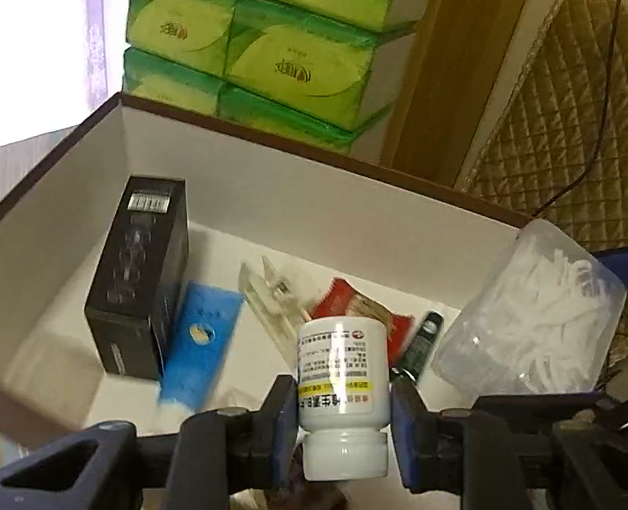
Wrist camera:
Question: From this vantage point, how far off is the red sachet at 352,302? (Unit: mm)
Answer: 389 mm

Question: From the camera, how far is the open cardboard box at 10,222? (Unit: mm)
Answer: 300 mm

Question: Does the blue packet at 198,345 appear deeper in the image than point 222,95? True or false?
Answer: False

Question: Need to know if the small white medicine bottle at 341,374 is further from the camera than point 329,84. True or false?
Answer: False

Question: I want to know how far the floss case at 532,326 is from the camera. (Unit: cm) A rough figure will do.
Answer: 18 cm

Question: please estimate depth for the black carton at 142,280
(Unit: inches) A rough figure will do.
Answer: 12 in

